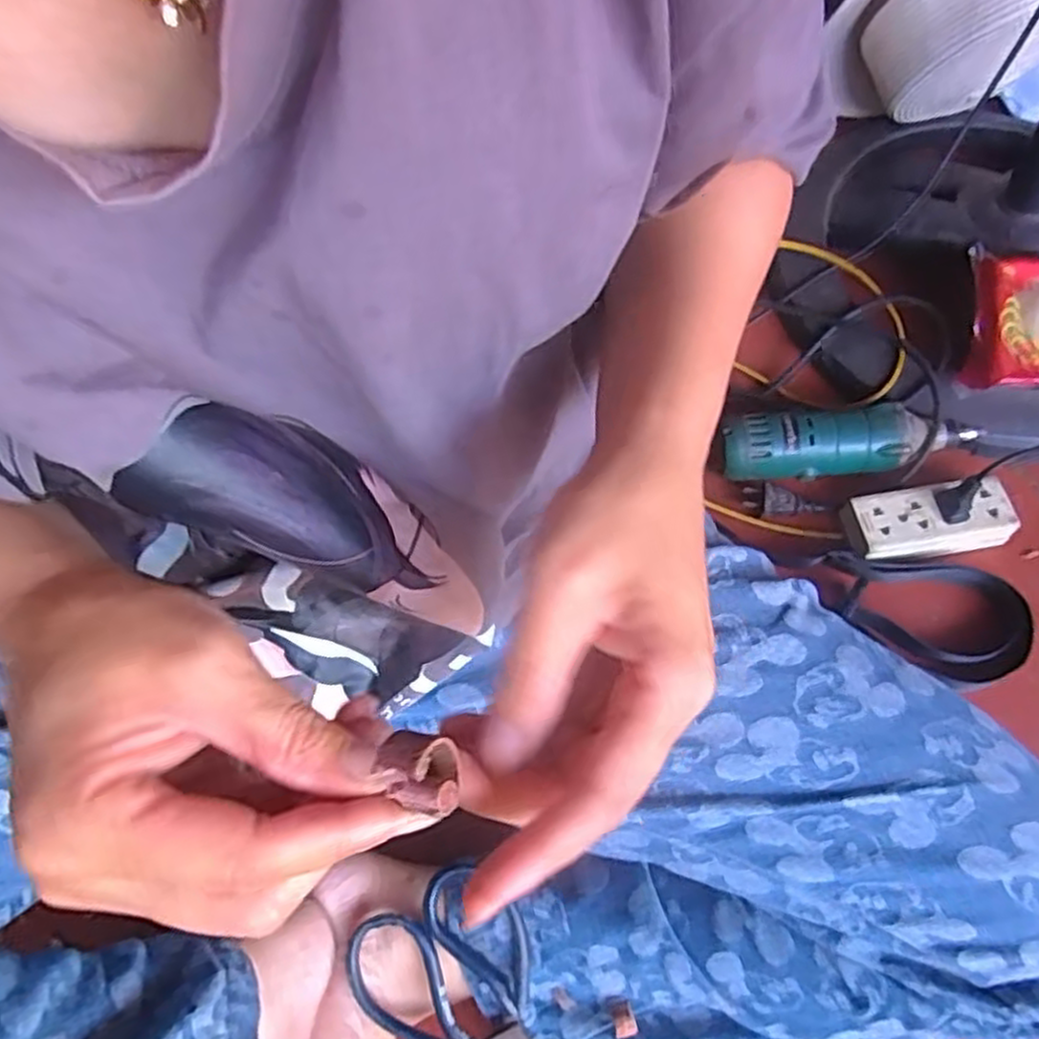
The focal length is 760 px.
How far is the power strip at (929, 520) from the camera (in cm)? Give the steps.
Edges: (846, 535), (1014, 506)
Physical span ≈ 13.3 cm
Apparent span = √((1014 - 846)² + (535 - 506)²) = 170 px
Depth = focal length · physical span / apparent span = 760 · 13.3 / 170 = 59.5 cm
